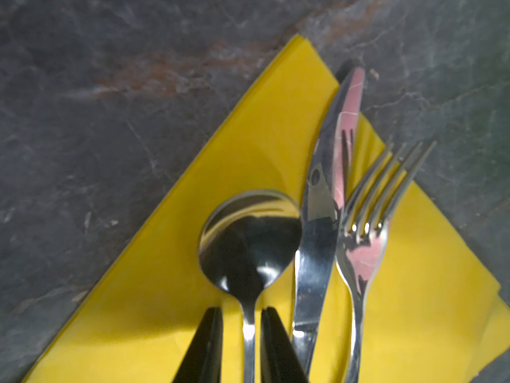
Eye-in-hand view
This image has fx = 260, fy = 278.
What is the camera-frame offset (left/right, up/down, forward/back) of the fork located at (x=364, y=249) relative to the spoon located at (x=249, y=241)? Give it in millimeters. Positive means right and down and forward. Return JSON.
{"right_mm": 46, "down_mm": 6, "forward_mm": 15}
Horizontally in the image, which side of the gripper is the knife located at (x=318, y=233) on? Return JSON.
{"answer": "right"}
